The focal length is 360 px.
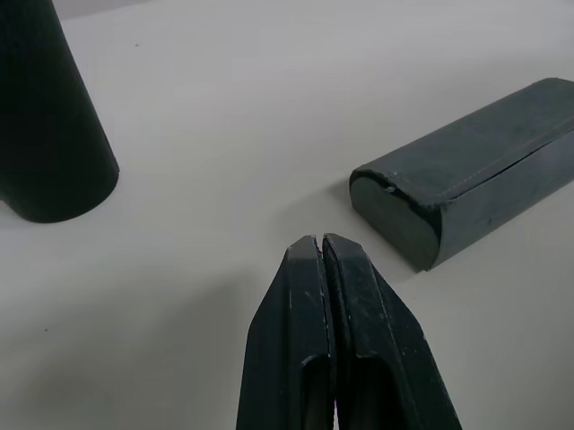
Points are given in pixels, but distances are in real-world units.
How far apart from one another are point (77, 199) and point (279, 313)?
0.538ft

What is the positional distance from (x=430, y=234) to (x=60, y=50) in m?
0.18

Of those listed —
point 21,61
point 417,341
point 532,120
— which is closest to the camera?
point 417,341

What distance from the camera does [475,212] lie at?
6.06 inches

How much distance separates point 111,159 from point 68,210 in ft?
0.12

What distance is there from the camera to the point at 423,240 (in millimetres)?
151

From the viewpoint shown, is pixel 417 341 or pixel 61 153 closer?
pixel 417 341

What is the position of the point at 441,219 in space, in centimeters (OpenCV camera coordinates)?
(6.2, 0.1, 14.1)

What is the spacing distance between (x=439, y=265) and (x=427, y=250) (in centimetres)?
1.8

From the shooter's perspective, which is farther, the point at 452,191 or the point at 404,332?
the point at 452,191

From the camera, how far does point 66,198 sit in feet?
0.60

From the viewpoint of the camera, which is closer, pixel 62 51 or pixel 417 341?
pixel 417 341

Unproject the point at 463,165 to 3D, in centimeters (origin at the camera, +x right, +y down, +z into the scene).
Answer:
(7.8, -2.3, 15.5)

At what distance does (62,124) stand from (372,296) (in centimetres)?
16.3

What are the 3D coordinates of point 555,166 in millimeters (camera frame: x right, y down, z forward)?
(136, -26, 177)

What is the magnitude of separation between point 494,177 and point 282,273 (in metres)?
0.12

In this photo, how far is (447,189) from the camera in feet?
0.48

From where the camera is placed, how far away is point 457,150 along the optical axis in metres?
0.16

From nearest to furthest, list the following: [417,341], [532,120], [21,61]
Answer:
[417,341], [21,61], [532,120]

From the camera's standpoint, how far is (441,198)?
14.2 cm

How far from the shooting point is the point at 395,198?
15.4 cm

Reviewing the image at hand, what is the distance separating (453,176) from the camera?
0.15 metres

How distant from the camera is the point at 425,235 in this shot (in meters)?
0.15
